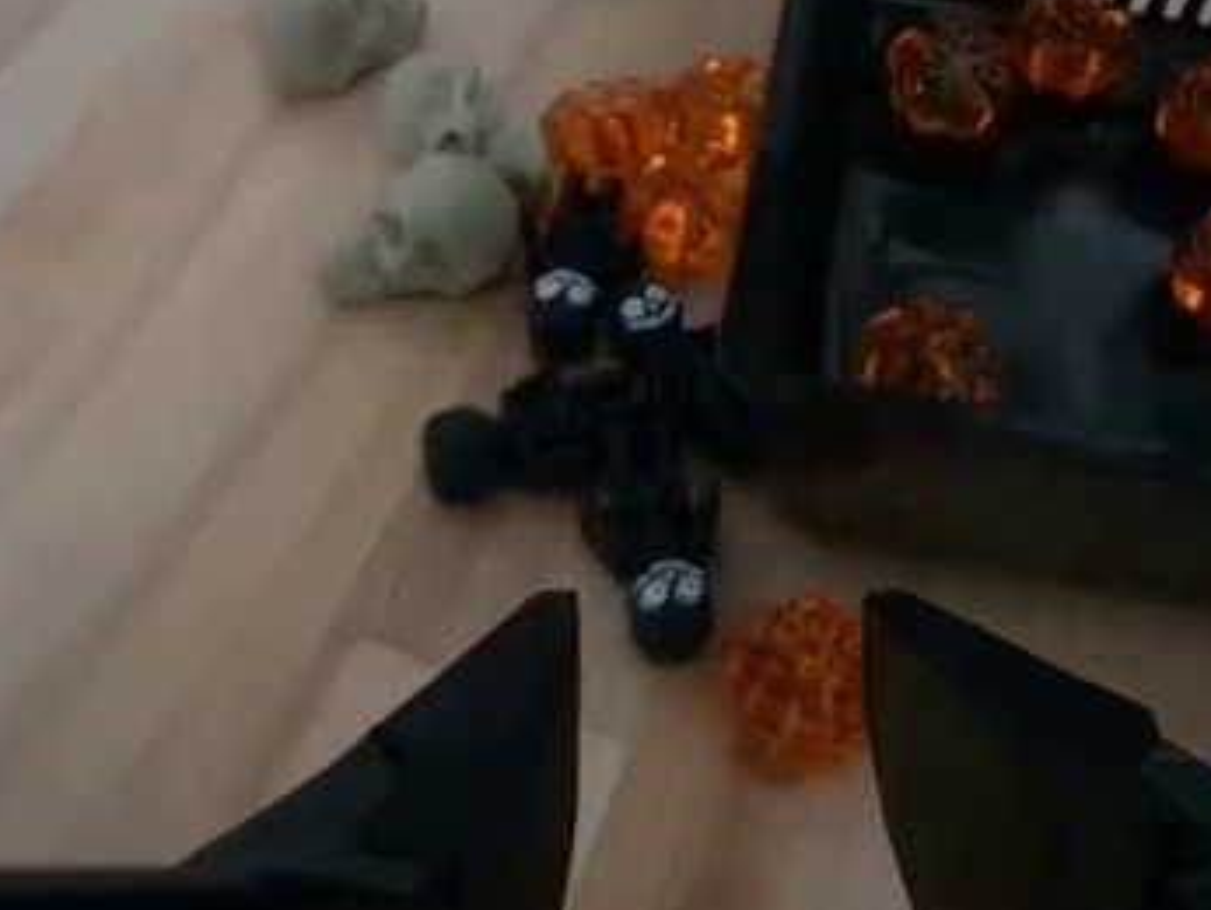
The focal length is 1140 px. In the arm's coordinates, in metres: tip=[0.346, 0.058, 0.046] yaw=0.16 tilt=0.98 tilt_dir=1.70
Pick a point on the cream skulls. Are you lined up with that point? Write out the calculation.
Cream skulls: pixel (407, 183)
Going straight down, the gripper lands at: (705, 818)
Offset right in the image ≈ -0.048 m
Offset up in the image ≈ 0.094 m
Image right, in the arm's axes = (cos(yaw), sin(yaw)) = (cos(0.16), sin(0.16)) = (0.987, 0.159)
Image up, in the arm's axes = (-sin(yaw), cos(yaw)) = (-0.159, 0.987)
Move = offset right × image right + offset up × image up = -0.048 × (0.987, 0.159) + 0.094 × (-0.159, 0.987) = (-0.062, 0.085) m
New position = tip + move = (0.346, 0.058) + (-0.062, 0.085) = (0.284, 0.143) m
Distance to move = √((-0.062)² + 0.085²) = 0.105 m
Lined up (within 0.02 m)? 0.105 ≥ 0.02, so no
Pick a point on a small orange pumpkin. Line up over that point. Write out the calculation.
Small orange pumpkin: pixel (796, 684)
Going straight down, the gripper lands at: (705, 818)
Offset right in the image ≈ 0.013 m
Offset up in the image ≈ 0.016 m
Image right, in the arm's axes = (cos(yaw), sin(yaw)) = (cos(0.16), sin(0.16)) = (0.987, 0.159)
Image up, in the arm's axes = (-sin(yaw), cos(yaw)) = (-0.159, 0.987)
Move = offset right × image right + offset up × image up = 0.013 × (0.987, 0.159) + 0.016 × (-0.159, 0.987) = (0.010, 0.018) m
New position = tip + move = (0.346, 0.058) + (0.010, 0.018) = (0.356, 0.076) m
Distance to move = √(0.010² + 0.018²) = 0.021 m
Lined up before moving (within 0.02 m)? 0.021 ≥ 0.02, so no
